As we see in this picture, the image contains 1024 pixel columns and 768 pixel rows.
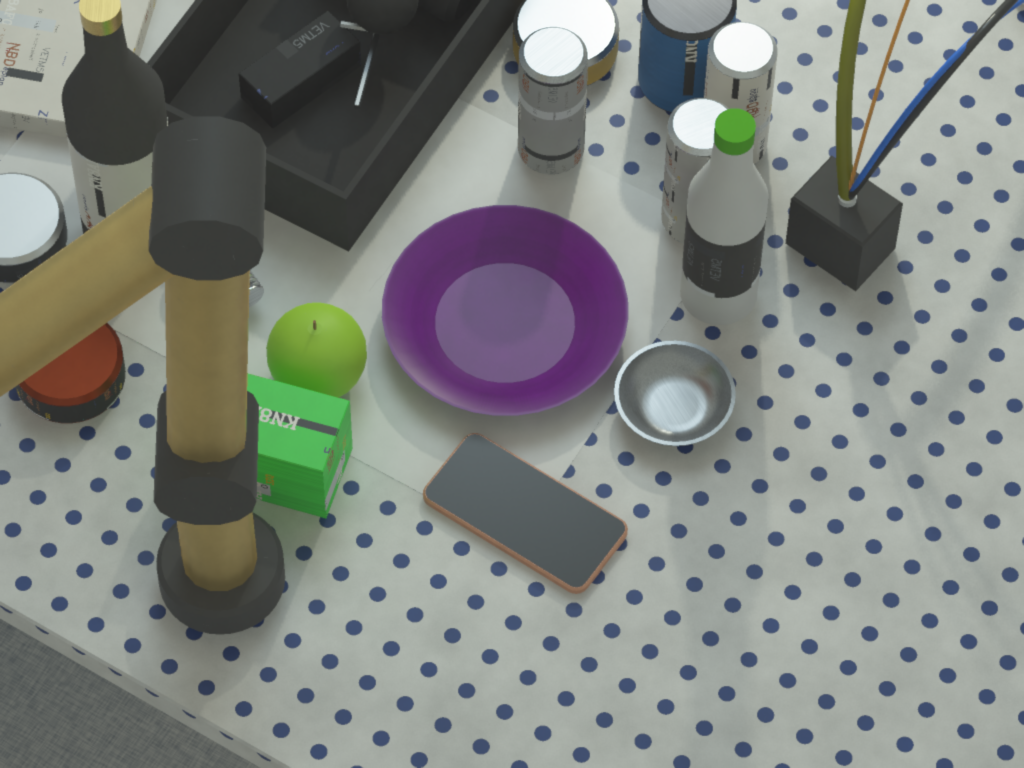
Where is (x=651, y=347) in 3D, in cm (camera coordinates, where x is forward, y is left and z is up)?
(301.2, -10.7, 2.8)

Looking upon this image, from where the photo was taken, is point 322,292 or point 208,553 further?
point 322,292

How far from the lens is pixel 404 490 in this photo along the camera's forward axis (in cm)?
297.3

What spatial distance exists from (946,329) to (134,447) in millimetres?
631

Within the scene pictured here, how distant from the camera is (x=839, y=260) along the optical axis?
304.4 centimetres

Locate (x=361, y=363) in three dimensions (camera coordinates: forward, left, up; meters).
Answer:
(2.978, 0.114, 0.015)

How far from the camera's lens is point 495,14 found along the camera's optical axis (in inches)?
123.60

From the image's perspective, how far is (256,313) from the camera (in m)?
3.05

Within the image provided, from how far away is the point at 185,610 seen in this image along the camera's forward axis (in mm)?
2887

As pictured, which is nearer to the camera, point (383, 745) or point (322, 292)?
point (383, 745)

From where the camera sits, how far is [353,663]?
289.9cm

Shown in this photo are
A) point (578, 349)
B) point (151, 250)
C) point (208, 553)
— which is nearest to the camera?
point (151, 250)

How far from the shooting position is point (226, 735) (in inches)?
113.12

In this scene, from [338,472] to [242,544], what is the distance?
13.8cm

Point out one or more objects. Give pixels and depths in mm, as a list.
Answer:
- bowl (675, 393): 3011 mm
- bottle (110, 115): 2896 mm

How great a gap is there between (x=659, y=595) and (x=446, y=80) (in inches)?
18.17

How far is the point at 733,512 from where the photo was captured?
9.727 feet

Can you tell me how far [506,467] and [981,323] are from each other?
0.39 metres
